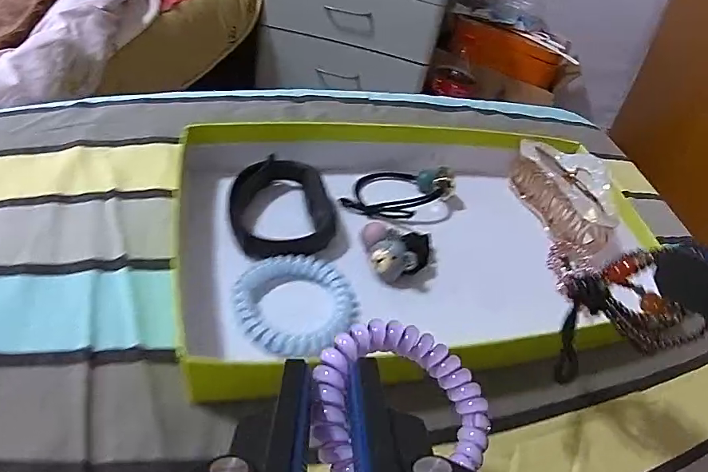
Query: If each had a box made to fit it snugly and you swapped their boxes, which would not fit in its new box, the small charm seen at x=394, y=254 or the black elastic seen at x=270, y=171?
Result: the black elastic
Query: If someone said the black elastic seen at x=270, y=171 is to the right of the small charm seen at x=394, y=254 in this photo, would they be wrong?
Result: yes
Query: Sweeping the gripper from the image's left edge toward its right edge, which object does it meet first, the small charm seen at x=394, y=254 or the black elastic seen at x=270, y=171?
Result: the black elastic
